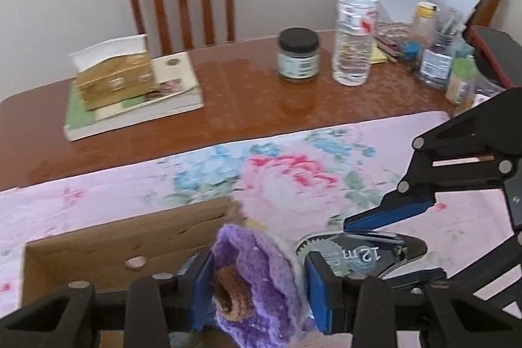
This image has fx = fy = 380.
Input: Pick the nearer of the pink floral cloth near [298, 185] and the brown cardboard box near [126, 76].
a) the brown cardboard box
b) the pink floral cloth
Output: b
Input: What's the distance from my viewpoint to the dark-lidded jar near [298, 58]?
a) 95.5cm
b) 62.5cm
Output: b
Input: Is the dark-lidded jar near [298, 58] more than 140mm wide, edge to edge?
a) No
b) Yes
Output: a
